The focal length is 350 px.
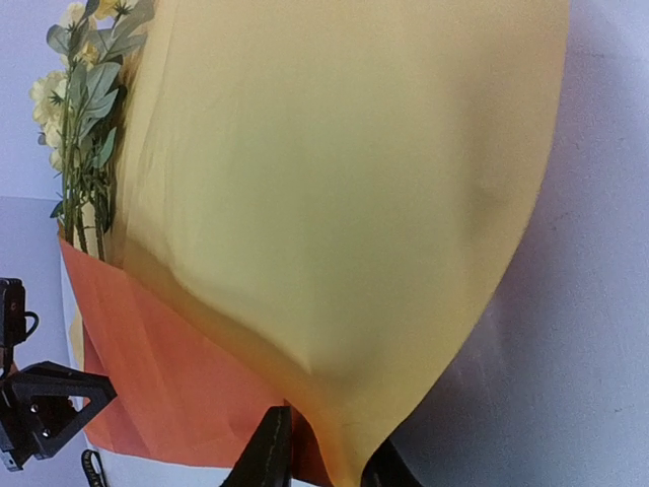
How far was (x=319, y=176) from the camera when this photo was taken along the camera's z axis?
105 millimetres

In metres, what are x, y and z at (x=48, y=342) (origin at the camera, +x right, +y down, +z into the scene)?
(-0.592, 0.216, 0.592)

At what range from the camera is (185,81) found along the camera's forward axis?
15.9 centimetres

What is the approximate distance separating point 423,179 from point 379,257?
23 mm

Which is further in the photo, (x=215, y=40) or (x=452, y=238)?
(x=215, y=40)

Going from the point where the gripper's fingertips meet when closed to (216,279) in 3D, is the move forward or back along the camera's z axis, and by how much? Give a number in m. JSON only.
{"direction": "forward", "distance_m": 0.041}

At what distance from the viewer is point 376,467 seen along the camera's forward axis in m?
0.066

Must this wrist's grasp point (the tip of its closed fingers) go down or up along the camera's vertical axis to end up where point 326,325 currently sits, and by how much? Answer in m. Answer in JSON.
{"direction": "up", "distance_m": 0.028}

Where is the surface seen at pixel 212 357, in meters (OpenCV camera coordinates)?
(-0.043, 0.047, 0.135)

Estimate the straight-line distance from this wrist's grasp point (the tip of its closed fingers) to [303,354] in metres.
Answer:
0.021

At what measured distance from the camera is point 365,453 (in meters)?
0.073

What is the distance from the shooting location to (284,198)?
0.374 ft

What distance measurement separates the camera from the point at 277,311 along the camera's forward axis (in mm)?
113

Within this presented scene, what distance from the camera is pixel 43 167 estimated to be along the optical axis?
59.5cm

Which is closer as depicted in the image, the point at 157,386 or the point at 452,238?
the point at 452,238

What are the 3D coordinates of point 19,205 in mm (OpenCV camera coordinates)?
(-746, -97, 653)

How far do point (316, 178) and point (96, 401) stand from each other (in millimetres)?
242

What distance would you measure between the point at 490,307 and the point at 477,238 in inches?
0.63

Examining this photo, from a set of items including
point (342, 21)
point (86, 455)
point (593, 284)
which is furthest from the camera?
point (86, 455)

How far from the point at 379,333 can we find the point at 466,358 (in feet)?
0.080

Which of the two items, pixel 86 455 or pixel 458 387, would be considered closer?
pixel 458 387

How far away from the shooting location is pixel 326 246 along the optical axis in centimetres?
10.2

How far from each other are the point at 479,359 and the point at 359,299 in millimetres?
36

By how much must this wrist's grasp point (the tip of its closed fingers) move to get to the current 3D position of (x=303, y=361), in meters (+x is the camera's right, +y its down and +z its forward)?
(-0.006, -0.015, 0.010)

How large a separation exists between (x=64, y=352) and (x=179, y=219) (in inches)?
28.23

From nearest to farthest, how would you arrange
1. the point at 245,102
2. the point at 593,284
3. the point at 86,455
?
the point at 593,284, the point at 245,102, the point at 86,455

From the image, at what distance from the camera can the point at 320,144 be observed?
0.344 ft
